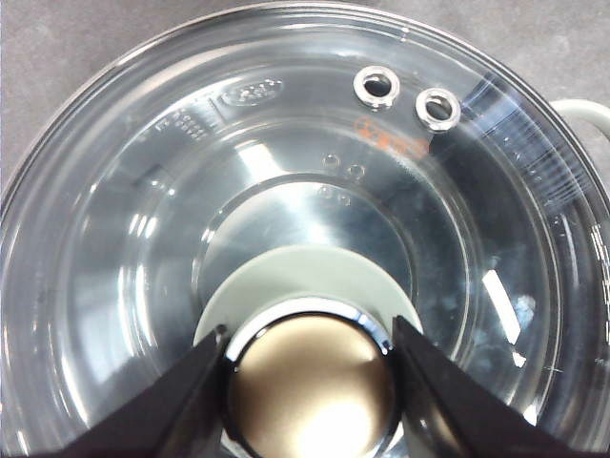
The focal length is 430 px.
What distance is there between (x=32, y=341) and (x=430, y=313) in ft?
0.68

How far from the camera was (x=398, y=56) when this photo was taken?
167 mm

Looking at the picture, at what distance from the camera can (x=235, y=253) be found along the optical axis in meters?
0.27

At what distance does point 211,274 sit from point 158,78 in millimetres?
135

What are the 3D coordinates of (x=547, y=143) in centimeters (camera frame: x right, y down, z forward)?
(9.2, -3.4, 17.5)

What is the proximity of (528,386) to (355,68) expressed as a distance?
0.16 m

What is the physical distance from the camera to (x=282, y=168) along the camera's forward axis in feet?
0.81

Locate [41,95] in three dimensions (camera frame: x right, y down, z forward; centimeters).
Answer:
(-18.6, -8.9, 29.3)

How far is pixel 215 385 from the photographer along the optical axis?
9.9 cm

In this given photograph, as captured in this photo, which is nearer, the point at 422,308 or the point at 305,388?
the point at 305,388

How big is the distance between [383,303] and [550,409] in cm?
10.4

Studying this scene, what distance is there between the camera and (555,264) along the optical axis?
0.624 feet

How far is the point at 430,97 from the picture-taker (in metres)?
0.17

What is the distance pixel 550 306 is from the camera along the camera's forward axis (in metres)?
0.19

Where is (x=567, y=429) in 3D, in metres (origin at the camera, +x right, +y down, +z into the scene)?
(0.102, 0.082, 0.177)

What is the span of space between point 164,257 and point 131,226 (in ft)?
0.13

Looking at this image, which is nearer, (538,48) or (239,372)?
(239,372)

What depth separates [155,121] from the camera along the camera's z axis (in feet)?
0.58

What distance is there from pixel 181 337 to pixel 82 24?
22.0cm

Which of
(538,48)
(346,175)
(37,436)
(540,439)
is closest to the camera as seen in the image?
(540,439)

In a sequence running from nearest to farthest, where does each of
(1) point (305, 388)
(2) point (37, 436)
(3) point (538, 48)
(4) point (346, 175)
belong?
(1) point (305, 388) → (2) point (37, 436) → (4) point (346, 175) → (3) point (538, 48)

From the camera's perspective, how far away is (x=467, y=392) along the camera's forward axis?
8.3 centimetres

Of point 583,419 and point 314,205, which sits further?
point 314,205
